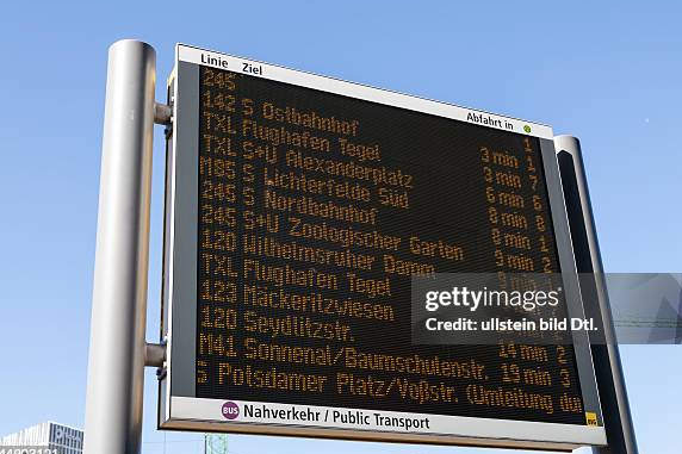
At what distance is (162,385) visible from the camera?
26.6 feet

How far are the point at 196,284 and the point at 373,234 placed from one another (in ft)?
6.85

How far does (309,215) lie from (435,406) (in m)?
2.30

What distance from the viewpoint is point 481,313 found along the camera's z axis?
9554mm

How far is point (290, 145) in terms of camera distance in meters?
9.50

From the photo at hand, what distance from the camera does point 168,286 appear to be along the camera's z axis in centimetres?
823

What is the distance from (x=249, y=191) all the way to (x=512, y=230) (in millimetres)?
3269

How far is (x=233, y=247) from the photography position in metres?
8.60

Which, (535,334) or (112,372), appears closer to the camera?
(112,372)

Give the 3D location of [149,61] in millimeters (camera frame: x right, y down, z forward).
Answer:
(-2006, -1737, 9457)

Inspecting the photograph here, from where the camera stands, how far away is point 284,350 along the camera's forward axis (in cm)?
836

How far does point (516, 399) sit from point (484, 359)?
0.55 meters

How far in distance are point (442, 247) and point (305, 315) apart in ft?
6.39

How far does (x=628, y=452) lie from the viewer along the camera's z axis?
1021 cm

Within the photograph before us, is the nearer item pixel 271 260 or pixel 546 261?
pixel 271 260

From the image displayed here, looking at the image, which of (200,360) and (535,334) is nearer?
(200,360)

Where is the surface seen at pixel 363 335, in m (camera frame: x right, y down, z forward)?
(0.22, 1.06, 8.83)

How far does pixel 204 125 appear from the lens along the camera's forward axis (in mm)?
9125

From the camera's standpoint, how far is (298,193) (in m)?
9.24

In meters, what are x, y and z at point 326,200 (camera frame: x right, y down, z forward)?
(-0.15, -0.27, 9.36)

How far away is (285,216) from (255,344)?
4.71 feet
